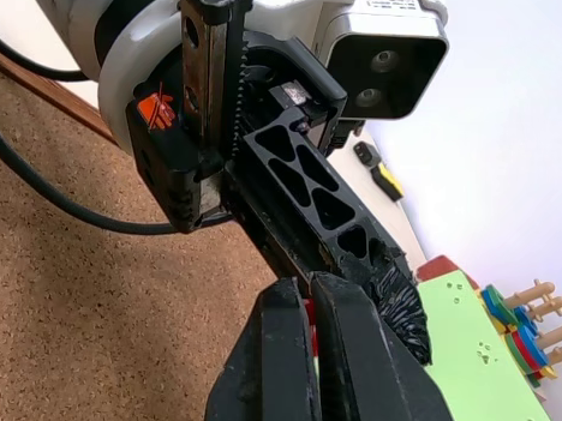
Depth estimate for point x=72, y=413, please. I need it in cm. about 16 cm
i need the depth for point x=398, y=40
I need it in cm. about 15 cm
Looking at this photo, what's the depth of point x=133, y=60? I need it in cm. about 13 cm
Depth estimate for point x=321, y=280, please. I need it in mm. about 89 mm
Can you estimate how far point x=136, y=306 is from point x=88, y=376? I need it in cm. about 4 cm
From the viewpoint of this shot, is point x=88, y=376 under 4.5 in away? no
